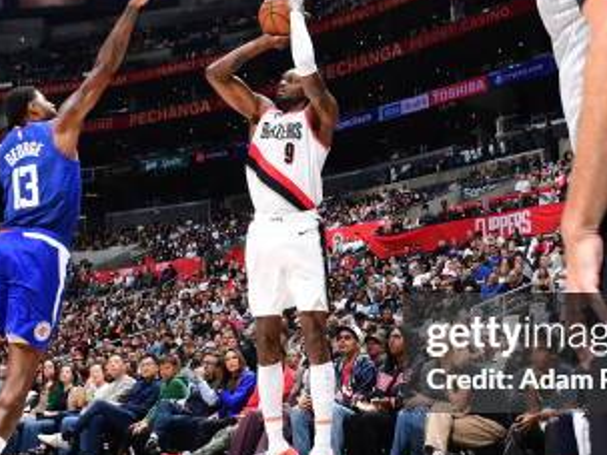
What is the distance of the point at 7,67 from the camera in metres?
43.5

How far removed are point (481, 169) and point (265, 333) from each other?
74.4 feet

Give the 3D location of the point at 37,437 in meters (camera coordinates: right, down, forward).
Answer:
(-2.83, 2.23, 9.52)

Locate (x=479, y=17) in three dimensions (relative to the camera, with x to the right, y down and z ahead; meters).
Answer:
(6.05, -7.22, 30.82)

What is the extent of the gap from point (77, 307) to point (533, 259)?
709 inches

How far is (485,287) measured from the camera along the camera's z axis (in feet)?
47.1

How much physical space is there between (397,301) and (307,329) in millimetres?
11524

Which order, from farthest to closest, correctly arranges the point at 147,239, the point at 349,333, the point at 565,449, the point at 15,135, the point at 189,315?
the point at 147,239
the point at 189,315
the point at 349,333
the point at 565,449
the point at 15,135

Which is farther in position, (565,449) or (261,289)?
(565,449)

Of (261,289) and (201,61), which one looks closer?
(261,289)

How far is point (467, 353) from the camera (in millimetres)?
7884

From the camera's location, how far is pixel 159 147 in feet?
137

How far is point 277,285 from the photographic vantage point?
481cm

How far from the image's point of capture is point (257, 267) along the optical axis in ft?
15.8

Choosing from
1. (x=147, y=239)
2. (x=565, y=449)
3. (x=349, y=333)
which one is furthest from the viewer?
(x=147, y=239)

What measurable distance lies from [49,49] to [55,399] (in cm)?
3689

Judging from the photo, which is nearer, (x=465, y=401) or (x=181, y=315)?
(x=465, y=401)

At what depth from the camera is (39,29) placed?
1802 inches

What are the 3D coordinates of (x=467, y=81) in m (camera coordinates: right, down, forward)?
(5.61, -5.00, 30.70)

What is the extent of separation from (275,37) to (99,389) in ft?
18.8

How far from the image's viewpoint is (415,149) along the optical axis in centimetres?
3490

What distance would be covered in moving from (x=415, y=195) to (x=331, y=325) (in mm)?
15698

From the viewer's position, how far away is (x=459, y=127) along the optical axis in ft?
111
